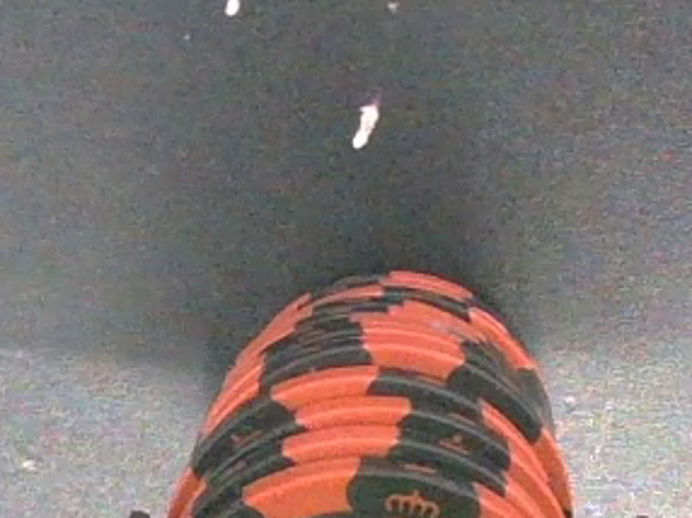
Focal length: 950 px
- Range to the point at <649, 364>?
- The point at <649, 364> has a depth from the camera of 12.0cm.
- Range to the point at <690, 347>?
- The point at <690, 347> has a depth from the camera of 11.9cm.
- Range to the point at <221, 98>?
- The point at <221, 98> has a depth from the camera of 11.3cm.
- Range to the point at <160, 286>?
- The point at <160, 286> has a depth from the camera of 11.9cm.
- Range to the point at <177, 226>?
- The point at <177, 226> has a depth from the camera of 11.7cm.
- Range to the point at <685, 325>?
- The point at <685, 325> has a depth from the camera of 11.9cm.
